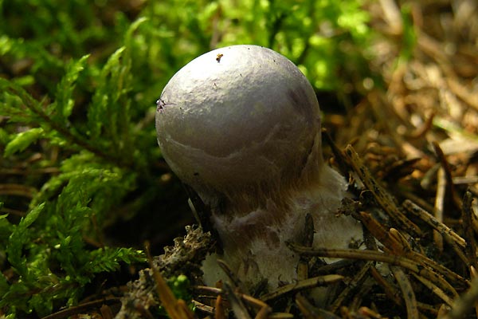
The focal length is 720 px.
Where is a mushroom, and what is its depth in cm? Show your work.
Position in the image: (252, 159)
Endpoints: (209, 52), (295, 279)
Size in pixels = sqrt((295 - 209)^2 + (279 - 52)^2) = 243 px
Physical size ≈ 4.2 cm
Depth = focal length * physical size / size in pixels = 720 * 4.2 / 243 = 12.4 cm
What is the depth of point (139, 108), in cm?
17.5
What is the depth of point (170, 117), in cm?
12.3
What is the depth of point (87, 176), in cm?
14.3
